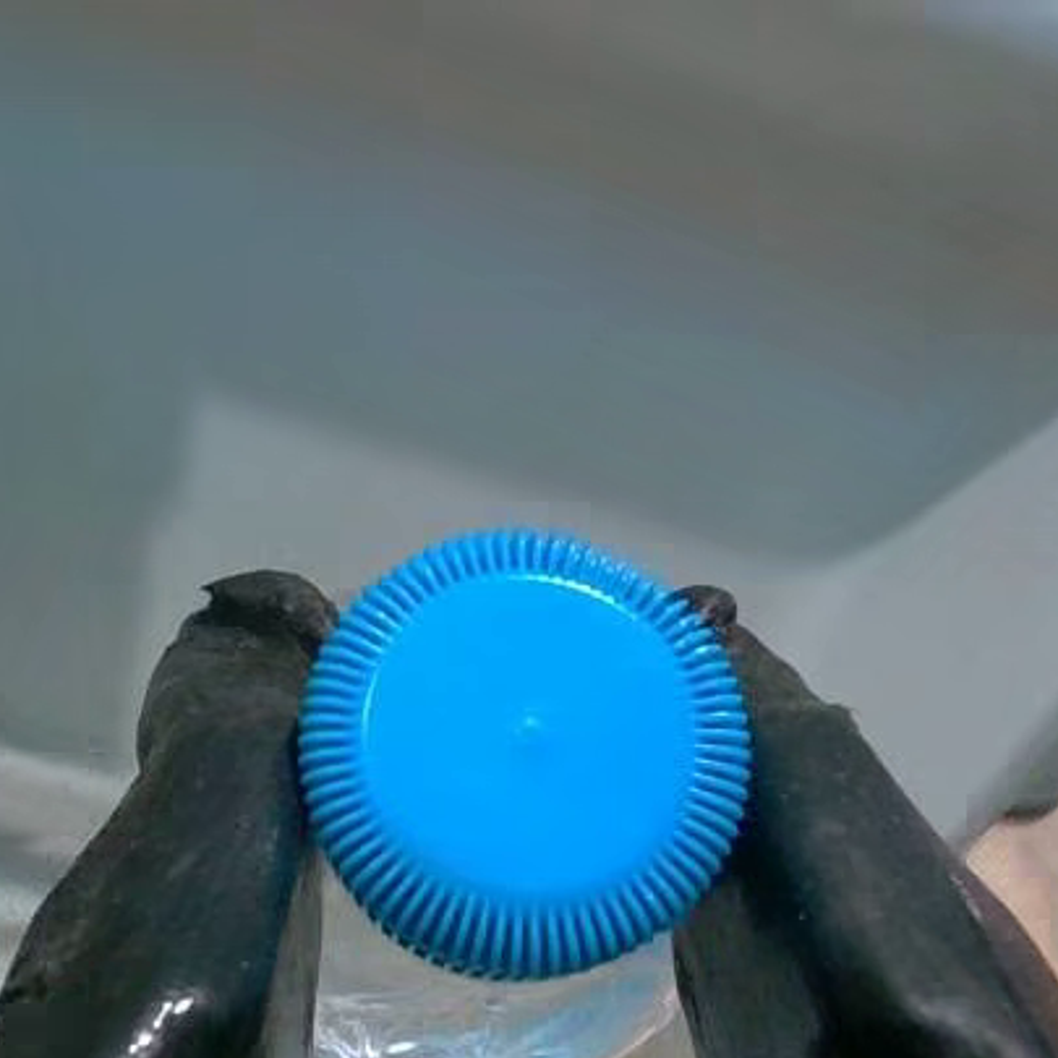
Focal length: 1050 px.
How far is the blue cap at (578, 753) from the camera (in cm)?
7.3
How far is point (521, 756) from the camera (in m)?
0.072
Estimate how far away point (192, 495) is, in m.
0.295
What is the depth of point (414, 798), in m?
0.071
